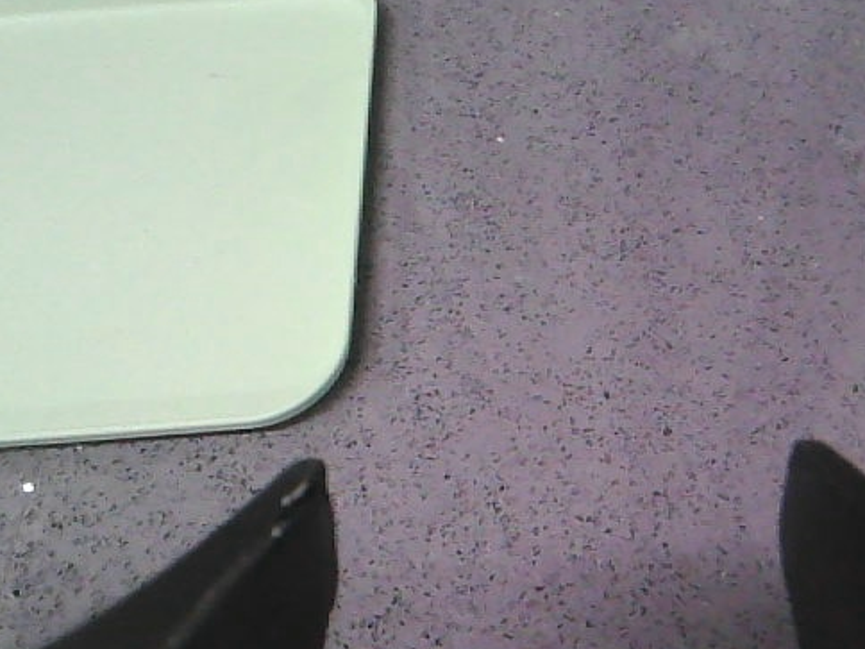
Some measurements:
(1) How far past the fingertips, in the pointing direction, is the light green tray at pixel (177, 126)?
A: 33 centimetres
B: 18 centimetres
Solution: A
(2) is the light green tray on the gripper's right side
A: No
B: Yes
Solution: A
